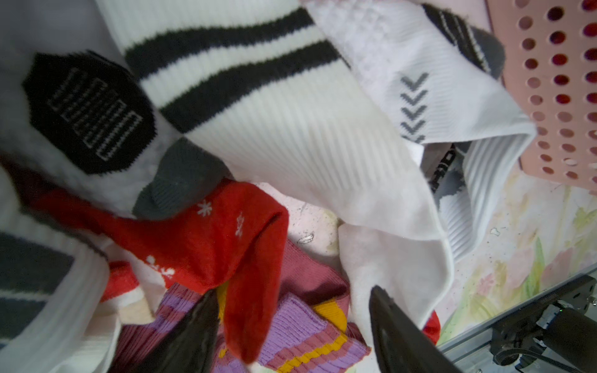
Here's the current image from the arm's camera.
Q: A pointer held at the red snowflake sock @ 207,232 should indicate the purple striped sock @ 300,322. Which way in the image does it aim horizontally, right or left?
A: right
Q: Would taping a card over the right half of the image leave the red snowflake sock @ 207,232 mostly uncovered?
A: yes
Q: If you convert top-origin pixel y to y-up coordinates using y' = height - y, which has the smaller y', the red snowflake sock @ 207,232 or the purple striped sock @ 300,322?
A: the purple striped sock
